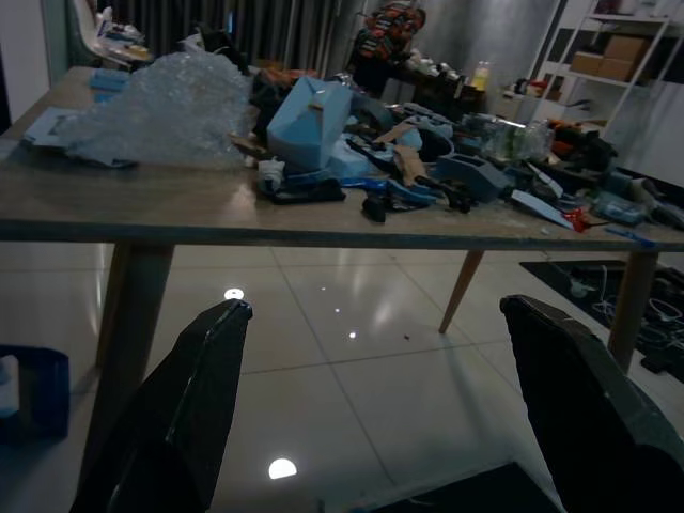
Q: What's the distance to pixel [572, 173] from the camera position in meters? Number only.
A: 0.790
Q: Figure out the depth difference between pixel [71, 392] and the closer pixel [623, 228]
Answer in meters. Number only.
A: 0.327
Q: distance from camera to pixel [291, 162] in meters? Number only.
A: 0.537
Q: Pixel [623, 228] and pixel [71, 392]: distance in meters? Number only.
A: 1.184
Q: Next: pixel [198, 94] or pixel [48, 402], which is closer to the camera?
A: pixel [198, 94]
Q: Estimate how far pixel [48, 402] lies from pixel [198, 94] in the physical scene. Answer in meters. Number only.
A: 0.813
